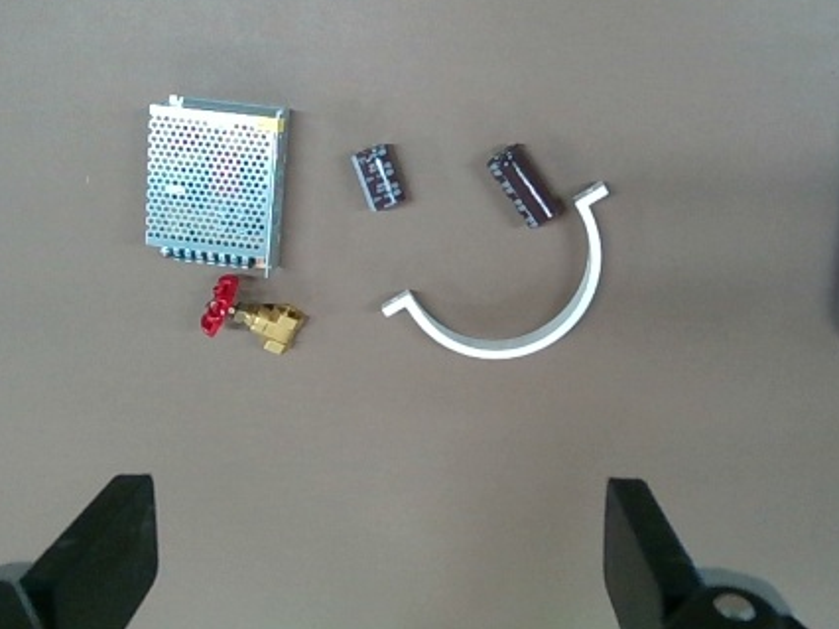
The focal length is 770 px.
Let's figure out how wide the perforated metal power supply box is. Give it in cm.
10.4cm.

